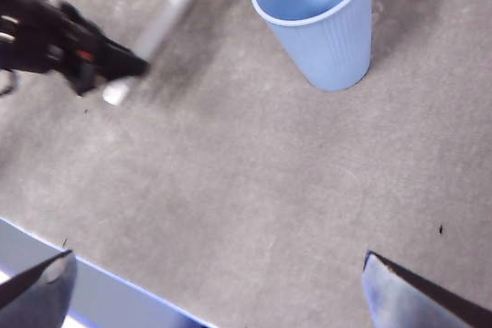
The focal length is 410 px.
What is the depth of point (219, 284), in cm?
34.4
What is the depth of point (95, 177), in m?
0.448
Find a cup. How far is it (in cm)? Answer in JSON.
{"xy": [315, 5], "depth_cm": 34.5}
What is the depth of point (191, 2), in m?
0.478
